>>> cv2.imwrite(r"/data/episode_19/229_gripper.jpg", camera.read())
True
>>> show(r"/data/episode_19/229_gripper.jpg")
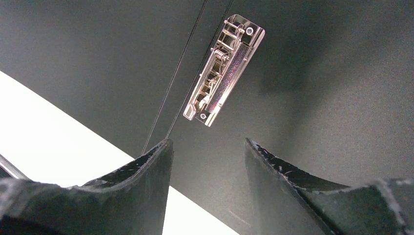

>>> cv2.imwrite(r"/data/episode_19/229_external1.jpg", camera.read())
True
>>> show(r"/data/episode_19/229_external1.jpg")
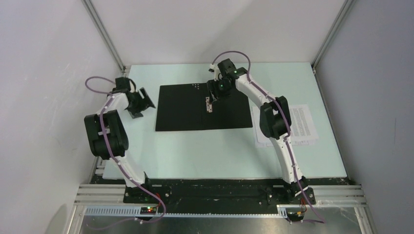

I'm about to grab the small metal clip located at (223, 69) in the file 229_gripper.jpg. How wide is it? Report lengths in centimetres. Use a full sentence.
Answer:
The estimated width of the small metal clip located at (223, 69) in the file 229_gripper.jpg is 3.2 cm.
